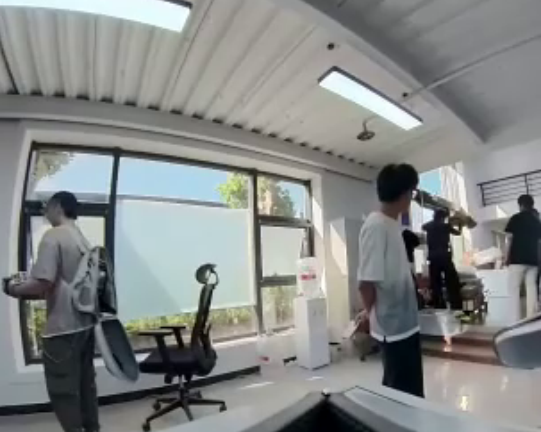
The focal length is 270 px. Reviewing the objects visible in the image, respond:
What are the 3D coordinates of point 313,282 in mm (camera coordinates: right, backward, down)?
(504, -3135, 797)

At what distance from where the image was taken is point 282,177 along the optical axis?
405.4 centimetres

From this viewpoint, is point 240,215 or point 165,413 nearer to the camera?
point 165,413

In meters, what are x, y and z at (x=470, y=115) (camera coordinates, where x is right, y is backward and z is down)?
(2.314, -2.705, -1.324)

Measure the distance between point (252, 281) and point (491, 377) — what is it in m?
2.970

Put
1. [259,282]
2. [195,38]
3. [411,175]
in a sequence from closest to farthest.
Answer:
[411,175] → [195,38] → [259,282]

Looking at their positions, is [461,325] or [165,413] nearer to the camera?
[165,413]

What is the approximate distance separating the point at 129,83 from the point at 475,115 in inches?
146.44

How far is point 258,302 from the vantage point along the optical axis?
3377mm

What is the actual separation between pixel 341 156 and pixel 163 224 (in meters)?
2.762

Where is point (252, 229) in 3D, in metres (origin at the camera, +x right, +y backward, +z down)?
(-0.236, -3.597, 0.172)

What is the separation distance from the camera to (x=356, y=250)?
348.6 cm

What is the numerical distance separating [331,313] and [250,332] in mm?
1130

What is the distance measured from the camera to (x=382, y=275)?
3.967 feet

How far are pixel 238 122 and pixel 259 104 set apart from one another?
0.430 metres

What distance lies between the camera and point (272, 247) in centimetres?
371.5

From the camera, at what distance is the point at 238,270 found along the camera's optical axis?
11.181ft

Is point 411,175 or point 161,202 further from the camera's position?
point 161,202

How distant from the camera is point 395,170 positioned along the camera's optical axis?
138.2 centimetres

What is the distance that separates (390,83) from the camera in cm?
244.5

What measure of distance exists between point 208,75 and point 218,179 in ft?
4.509

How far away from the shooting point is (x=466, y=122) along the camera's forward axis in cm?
261.3

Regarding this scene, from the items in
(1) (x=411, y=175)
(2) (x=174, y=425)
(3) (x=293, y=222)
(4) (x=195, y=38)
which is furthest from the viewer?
(3) (x=293, y=222)
